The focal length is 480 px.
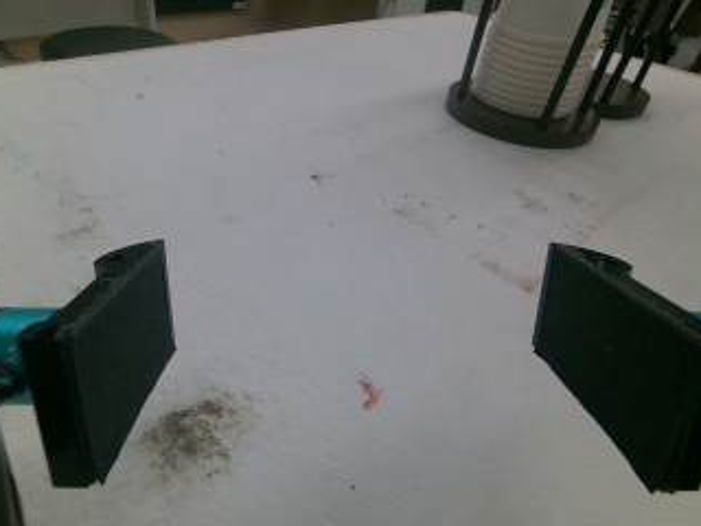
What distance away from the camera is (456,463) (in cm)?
13.9

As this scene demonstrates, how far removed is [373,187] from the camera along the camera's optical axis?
0.258 metres

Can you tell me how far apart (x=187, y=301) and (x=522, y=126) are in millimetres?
253

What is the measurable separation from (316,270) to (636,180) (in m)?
0.225

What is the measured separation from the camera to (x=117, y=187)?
0.226m

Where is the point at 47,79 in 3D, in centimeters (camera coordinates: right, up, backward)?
(-21.6, 13.1, -32.0)

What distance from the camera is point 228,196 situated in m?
0.233

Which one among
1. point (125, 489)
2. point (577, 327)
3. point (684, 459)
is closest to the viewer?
point (684, 459)

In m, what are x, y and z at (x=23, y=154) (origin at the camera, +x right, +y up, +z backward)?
(-0.175, 0.058, -0.238)

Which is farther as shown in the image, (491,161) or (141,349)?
(491,161)

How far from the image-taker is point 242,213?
22.2 cm

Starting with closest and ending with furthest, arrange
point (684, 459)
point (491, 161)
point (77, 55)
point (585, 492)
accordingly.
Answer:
point (684, 459) < point (585, 492) < point (491, 161) < point (77, 55)

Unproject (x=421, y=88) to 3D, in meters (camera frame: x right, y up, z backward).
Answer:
(0.058, 0.143, -0.396)

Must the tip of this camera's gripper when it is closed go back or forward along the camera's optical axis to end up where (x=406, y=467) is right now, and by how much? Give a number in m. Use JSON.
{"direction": "forward", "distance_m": 0.021}

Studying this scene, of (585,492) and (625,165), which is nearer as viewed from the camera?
(585,492)

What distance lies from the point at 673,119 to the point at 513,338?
34.0 cm

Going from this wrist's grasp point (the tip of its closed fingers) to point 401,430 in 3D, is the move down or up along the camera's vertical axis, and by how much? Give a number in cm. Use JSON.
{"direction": "down", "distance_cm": 4.3}

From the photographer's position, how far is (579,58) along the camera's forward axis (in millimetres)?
310

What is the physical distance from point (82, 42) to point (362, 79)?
99.4cm

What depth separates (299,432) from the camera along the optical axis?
0.455 ft

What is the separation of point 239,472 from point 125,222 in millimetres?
129

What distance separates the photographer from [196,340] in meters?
0.159

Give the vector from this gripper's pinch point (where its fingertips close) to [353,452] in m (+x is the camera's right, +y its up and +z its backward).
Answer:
(0.001, -0.047, -0.023)

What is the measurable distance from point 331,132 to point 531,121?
135mm

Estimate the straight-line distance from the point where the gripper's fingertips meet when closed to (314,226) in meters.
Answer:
0.111

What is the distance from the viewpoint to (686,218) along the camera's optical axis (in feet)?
0.908
